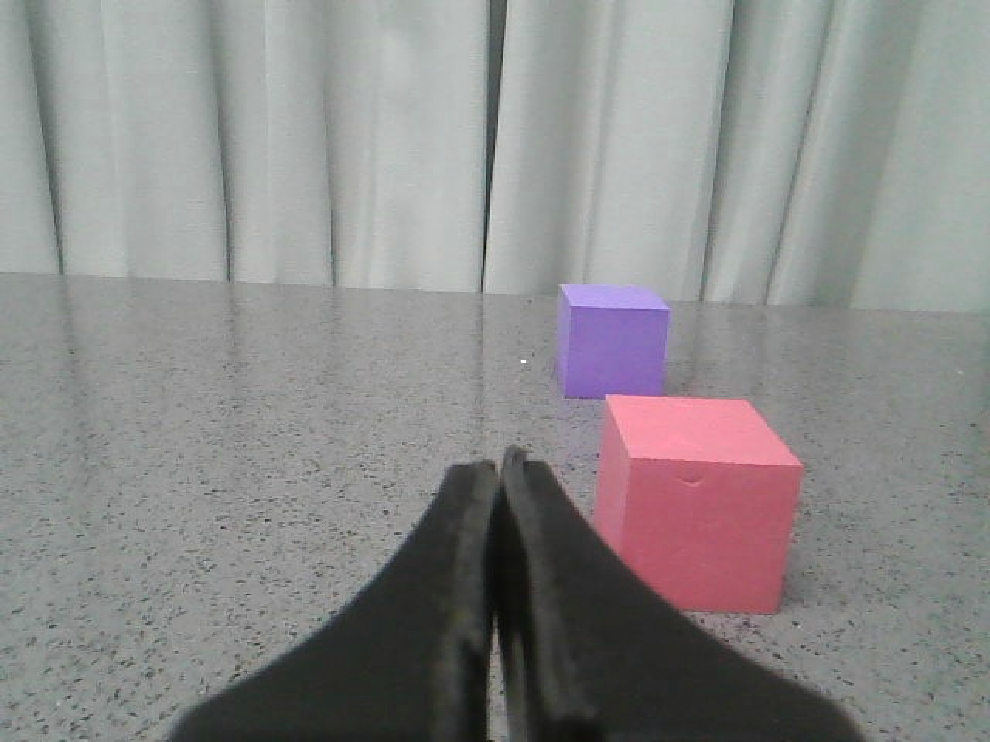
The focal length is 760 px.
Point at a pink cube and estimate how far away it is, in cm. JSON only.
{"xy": [699, 483], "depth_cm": 26.1}
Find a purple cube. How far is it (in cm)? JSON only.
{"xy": [610, 325], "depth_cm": 46.1}
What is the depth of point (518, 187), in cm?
69.7
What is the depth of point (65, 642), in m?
0.248
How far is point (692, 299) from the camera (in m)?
0.734
